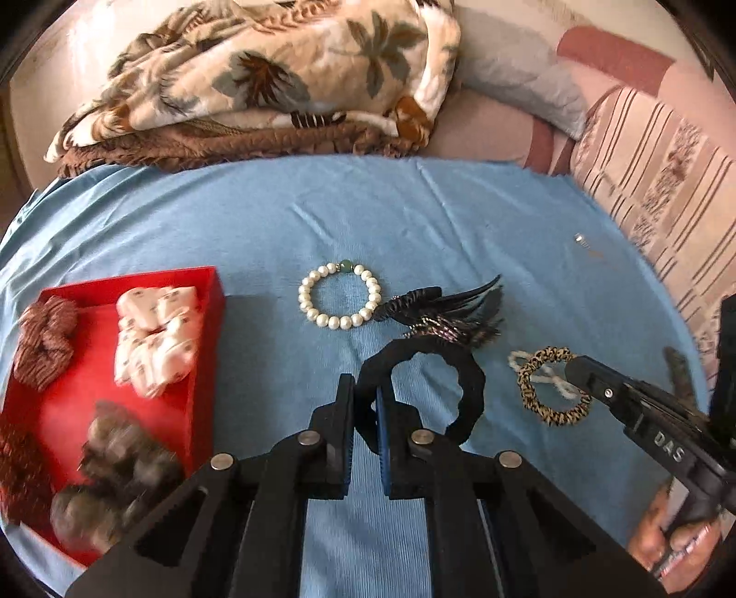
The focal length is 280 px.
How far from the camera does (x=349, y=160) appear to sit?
0.40m

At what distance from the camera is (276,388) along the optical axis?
0.18 meters

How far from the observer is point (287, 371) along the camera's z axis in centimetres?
19.1

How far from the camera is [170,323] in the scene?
0.519 ft

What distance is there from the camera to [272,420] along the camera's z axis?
0.17 metres

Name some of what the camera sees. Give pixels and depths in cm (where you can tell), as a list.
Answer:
- black hair clip (442, 308): 19.7 cm
- black scrunchie (460, 382)
- pearl bracelet (338, 297)
- folded blanket (276, 74): 28.2 cm
- blue cloth (276, 221): 28.7 cm

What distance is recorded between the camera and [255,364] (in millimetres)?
191

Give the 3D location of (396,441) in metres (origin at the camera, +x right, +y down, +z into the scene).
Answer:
(0.009, 0.040, 0.079)

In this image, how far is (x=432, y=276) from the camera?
0.26 meters

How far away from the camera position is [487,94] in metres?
0.39

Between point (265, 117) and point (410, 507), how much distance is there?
0.49 m

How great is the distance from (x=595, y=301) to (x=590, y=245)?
0.15 meters

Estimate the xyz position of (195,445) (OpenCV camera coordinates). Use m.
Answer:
(-0.094, 0.076, 0.121)

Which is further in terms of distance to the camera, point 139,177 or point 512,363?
point 139,177

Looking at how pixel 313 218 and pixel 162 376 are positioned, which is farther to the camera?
pixel 313 218

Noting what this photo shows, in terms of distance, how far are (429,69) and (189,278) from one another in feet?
1.44

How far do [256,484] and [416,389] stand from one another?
0.15 m

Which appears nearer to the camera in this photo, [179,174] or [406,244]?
[406,244]
